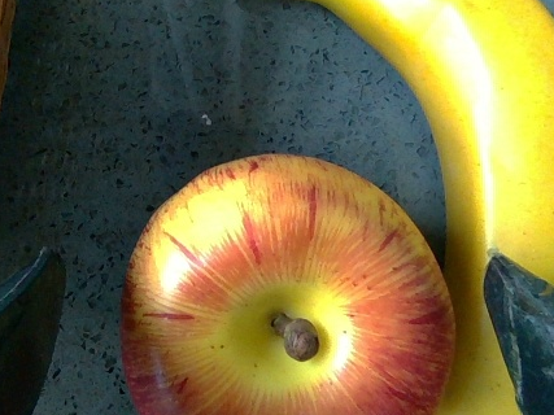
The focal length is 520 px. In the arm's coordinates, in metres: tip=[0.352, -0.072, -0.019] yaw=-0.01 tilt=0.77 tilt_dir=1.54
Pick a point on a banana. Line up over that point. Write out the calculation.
Banana: pixel (492, 69)
Going straight down, the gripper lands at: (267, 268)
Offset right in the image ≈ 0.058 m
Offset up in the image ≈ 0.050 m
Image right, in the arm's axes = (cos(yaw), sin(yaw)) = (cos(-0.01), sin(-0.01)) = (1.000, -0.010)
Image up, in the arm's axes = (-sin(yaw), cos(yaw)) = (0.010, 1.000)
Move = offset right × image right + offset up × image up = 0.058 × (1.000, -0.010) + 0.050 × (0.010, 1.000) = (0.059, 0.049) m
Goal = tip + move = (0.352, -0.072) + (0.059, 0.049) = (0.411, -0.023) m
Length of the move = √(0.059² + 0.049²) = 0.077 m
Lined up already (within 0.02 m)? 0.077 ≥ 0.02, so no
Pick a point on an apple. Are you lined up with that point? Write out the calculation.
Apple: pixel (288, 314)
Going straight down, the gripper lands at: (267, 268)
Offset right in the image ≈ 0.003 m
Offset up in the image ≈ -0.009 m
Image right, in the arm's axes = (cos(yaw), sin(yaw)) = (cos(-0.01), sin(-0.01)) = (1.000, -0.010)
Image up, in the arm's axes = (-sin(yaw), cos(yaw)) = (0.010, 1.000)
Move = offset right × image right + offset up × image up = 0.003 × (1.000, -0.010) + (-0.009) × (0.010, 1.000) = (0.003, -0.009) m
Goal = tip + move = (0.352, -0.072) + (0.003, -0.009) = (0.355, -0.081) m
Length of the move = √(0.003² + (-0.009)²) = 0.009 m
Lined up (within 0.02 m)? 0.009 < 0.02, so yes
